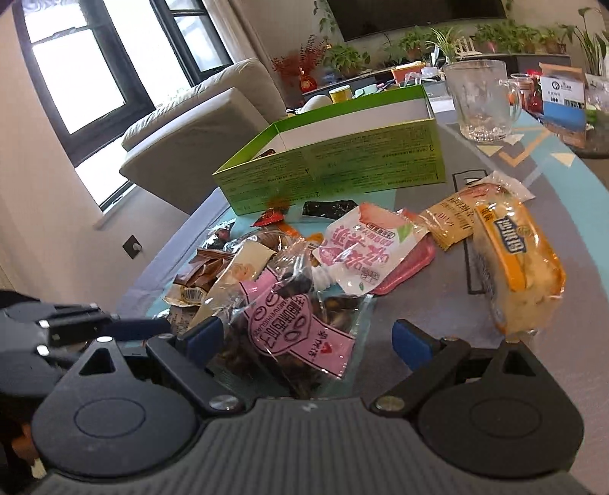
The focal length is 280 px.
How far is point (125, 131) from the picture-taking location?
46.32 inches

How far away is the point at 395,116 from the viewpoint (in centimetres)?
39.9

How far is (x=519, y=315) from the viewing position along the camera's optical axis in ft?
0.335

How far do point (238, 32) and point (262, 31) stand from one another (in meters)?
0.331

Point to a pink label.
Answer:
(293, 327)

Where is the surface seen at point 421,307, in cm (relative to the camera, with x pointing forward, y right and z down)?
(16.3, 7.0, 3.3)

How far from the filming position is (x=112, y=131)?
3.633ft

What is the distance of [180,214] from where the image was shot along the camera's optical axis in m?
1.437

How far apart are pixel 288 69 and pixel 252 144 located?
7.669 ft

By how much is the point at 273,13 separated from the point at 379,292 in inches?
111.04

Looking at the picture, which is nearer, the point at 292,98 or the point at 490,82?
the point at 490,82

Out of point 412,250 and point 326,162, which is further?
point 326,162

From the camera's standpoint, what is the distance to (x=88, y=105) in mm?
984

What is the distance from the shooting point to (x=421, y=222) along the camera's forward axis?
8.08 inches

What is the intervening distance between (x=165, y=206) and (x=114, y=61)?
96.1 centimetres

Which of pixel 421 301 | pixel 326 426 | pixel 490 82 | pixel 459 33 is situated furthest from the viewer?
pixel 459 33

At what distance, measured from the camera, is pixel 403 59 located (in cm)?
184.5

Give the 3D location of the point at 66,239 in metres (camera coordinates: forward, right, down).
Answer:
(0.832, -0.975, -0.057)
